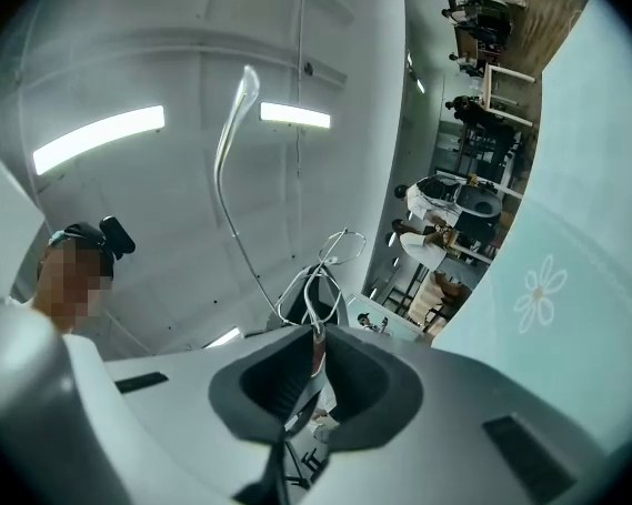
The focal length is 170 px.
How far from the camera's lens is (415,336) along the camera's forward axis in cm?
389.1

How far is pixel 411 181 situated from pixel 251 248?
6868 millimetres

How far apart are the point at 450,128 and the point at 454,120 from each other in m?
0.424

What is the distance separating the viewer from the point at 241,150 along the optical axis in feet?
7.700

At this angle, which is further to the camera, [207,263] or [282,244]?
[282,244]

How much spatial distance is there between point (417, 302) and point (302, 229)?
313.2 centimetres

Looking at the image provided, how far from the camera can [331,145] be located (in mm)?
3650

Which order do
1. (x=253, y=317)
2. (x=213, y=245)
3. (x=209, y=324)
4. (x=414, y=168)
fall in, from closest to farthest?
(x=213, y=245) < (x=209, y=324) < (x=253, y=317) < (x=414, y=168)

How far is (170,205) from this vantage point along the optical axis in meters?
1.947

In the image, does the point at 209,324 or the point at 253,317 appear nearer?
the point at 209,324

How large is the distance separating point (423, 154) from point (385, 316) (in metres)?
7.016

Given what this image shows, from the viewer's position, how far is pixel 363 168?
343.3 cm

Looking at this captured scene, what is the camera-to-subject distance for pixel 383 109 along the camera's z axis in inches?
99.78

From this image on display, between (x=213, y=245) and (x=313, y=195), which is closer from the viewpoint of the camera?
(x=213, y=245)

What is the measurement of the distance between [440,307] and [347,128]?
436.0 centimetres

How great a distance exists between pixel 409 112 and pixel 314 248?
6.232 meters

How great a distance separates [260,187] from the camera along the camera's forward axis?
2.955 metres

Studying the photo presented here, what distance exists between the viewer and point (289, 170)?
3232mm

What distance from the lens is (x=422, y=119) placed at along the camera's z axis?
5.005 meters

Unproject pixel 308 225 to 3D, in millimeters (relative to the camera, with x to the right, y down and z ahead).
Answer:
(-210, -716, 4465)

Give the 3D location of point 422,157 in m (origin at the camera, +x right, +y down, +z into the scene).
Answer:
(4.792, -4.263, 6.128)

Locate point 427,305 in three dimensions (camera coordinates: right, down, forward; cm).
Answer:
(196.2, 96.3, 260.1)

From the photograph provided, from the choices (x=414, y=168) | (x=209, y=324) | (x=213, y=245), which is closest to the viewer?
(x=213, y=245)
